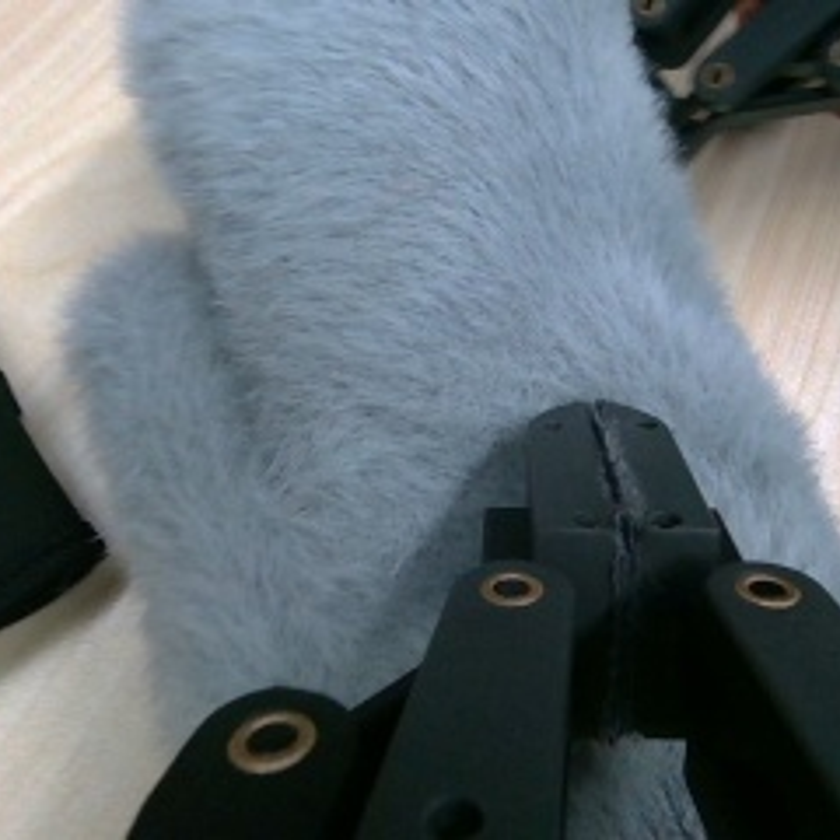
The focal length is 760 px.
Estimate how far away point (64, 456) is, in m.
0.136
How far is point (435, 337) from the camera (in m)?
0.113
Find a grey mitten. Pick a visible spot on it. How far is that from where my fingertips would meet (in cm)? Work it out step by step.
Where the fingertips would meet: at (590, 470), depth ≈ 11.4 cm
Grey mitten: at (435, 274), depth ≈ 11.5 cm
Ahead = object depth - fingertip depth = 11.5 - 11.4 = 0.1 cm
Right of the fingertips ≈ -2.3 cm
Down from the fingertips ≈ -3.0 cm
Total distance = √(ahead² + right² + down²) = √(0.1² + (-2.3)² + (-3.0)²) = 3.8 cm
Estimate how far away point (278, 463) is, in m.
0.115
